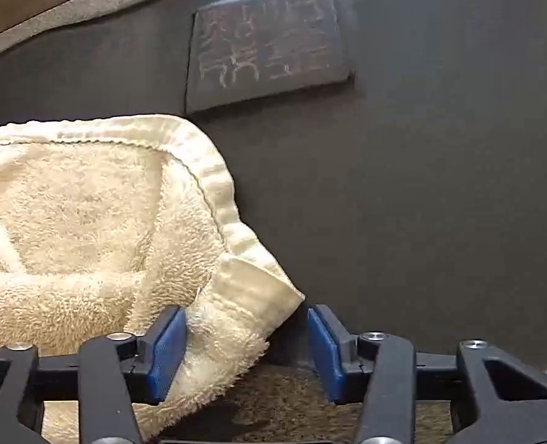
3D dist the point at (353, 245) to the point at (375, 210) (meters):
0.019
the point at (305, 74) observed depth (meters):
0.237
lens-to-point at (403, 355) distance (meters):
0.088
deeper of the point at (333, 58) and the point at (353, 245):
point at (333, 58)
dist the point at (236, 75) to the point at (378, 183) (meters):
0.105
